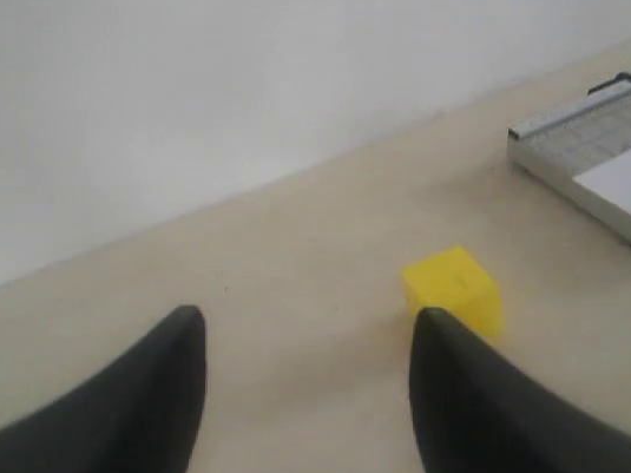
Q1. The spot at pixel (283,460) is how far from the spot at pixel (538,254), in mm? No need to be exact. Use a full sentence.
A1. The vector from the spot at pixel (538,254) to the spot at pixel (283,460) has a length of 314 millimeters.

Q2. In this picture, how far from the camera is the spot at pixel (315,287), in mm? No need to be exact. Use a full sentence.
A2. The camera is separated from the spot at pixel (315,287) by 608 millimeters.

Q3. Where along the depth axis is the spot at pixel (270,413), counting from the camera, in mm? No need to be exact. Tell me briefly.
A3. The depth of the spot at pixel (270,413) is 506 millimeters.

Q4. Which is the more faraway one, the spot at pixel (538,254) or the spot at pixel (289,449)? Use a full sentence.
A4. From the camera's viewpoint, the farther of the spot at pixel (538,254) and the spot at pixel (289,449) is the spot at pixel (538,254).

